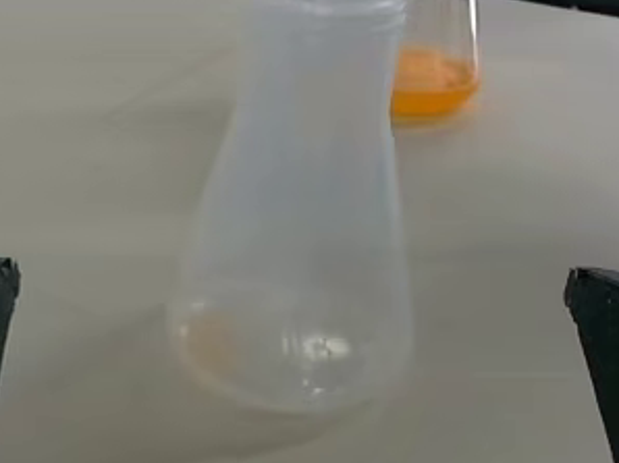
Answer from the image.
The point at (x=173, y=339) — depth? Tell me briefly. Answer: I'd estimate 0.290 m.
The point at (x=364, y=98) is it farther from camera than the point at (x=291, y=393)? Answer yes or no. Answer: no
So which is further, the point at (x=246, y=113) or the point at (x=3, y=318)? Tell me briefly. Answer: Looks like the point at (x=246, y=113).
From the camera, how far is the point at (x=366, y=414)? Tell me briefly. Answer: Roughly 0.270 m from the viewpoint.
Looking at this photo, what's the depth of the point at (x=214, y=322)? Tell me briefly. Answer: 0.281 m.
